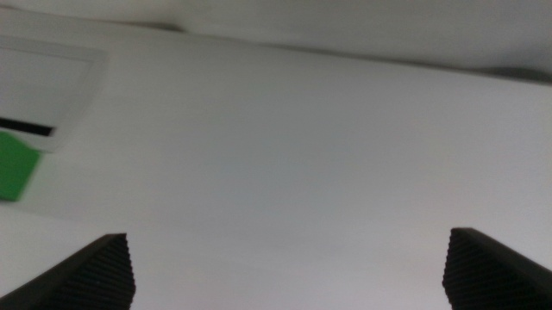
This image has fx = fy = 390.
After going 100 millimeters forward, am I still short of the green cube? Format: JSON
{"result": true}

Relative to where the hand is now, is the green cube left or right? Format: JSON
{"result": "left"}

